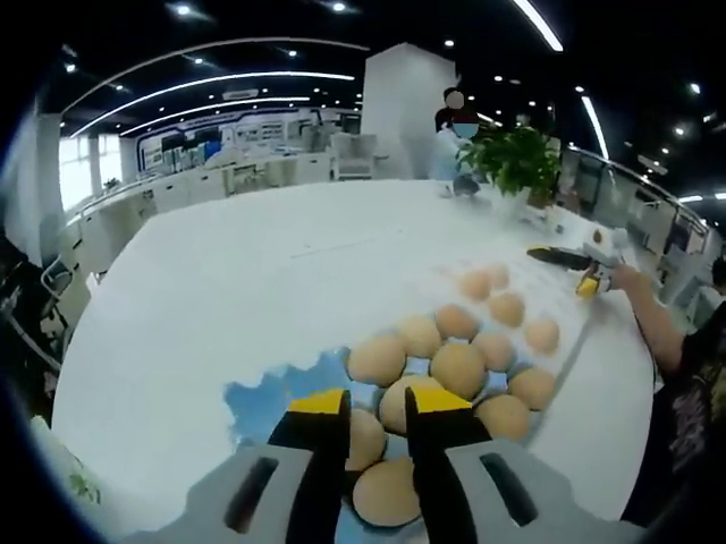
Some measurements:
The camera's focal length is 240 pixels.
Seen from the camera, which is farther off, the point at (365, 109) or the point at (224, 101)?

The point at (224, 101)

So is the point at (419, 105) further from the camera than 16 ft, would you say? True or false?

False

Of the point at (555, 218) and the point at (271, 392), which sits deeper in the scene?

The point at (555, 218)

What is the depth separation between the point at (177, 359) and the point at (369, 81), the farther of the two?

Approx. 8.9 ft

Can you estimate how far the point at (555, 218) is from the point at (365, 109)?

Approx. 11.7 ft

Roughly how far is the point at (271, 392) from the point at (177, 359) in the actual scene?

Approx. 0.5 ft

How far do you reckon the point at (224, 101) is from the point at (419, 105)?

Approx. 15.9 ft

